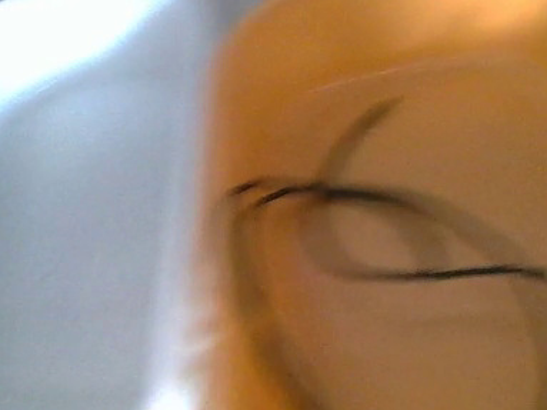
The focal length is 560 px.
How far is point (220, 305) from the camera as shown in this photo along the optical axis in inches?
7.81

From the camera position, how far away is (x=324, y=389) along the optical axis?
235 mm

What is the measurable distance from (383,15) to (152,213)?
15.0cm

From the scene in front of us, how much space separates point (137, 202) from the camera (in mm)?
303

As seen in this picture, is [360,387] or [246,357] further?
[360,387]

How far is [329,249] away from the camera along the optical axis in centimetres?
26.2

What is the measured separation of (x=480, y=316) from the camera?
0.234 meters

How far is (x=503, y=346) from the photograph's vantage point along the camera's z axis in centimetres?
22.6

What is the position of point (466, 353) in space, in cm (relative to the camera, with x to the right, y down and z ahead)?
(7.9, 6.1, 22.9)

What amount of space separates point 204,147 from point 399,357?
4.68 inches

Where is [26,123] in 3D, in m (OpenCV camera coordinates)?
(-0.153, -0.050, 0.345)

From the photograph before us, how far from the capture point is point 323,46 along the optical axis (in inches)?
10.81

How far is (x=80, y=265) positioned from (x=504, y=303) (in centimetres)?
20.9

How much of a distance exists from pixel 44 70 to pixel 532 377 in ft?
1.026

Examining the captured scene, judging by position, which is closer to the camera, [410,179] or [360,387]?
[360,387]

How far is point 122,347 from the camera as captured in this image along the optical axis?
26.9cm

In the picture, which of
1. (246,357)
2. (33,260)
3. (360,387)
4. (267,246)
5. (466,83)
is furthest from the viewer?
(33,260)

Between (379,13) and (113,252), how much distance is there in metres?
0.176

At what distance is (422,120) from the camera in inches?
10.99

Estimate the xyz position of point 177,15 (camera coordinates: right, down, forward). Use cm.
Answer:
(-5.1, -10.1, 30.5)

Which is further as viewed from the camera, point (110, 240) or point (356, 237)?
point (110, 240)

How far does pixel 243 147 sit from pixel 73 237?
0.115m

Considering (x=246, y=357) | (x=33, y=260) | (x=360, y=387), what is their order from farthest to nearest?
(x=33, y=260)
(x=360, y=387)
(x=246, y=357)
